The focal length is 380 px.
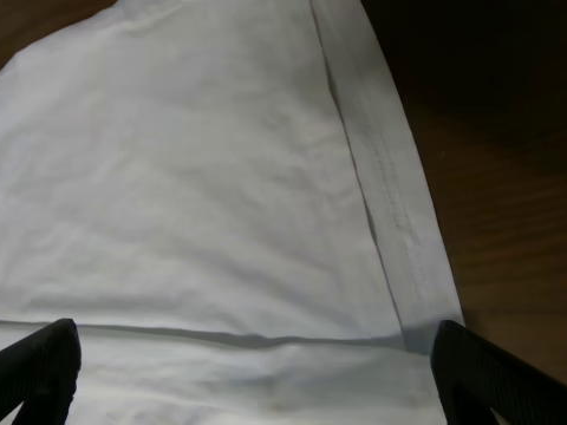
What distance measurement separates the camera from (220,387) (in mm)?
233

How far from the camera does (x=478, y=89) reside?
171 millimetres

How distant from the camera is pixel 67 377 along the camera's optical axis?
0.283ft

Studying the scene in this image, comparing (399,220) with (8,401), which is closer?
(8,401)

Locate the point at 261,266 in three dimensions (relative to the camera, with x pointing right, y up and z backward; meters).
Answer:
(-0.013, -0.030, -0.213)

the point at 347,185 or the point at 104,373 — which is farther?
the point at 104,373

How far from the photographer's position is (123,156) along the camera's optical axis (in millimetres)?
231

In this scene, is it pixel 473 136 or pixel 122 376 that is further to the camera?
pixel 122 376

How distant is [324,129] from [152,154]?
0.10 meters

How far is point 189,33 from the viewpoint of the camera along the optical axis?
20.6 cm

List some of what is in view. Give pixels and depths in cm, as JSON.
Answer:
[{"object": "hem", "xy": [382, 188], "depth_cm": 18.9}]

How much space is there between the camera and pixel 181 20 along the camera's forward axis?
207 millimetres

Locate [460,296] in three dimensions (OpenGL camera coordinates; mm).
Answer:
(82, -39, -185)

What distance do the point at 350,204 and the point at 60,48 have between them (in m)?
0.21

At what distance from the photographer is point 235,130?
20.7cm

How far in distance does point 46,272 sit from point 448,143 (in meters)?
0.27

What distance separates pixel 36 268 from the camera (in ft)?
0.88

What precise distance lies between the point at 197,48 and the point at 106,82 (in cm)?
6.5
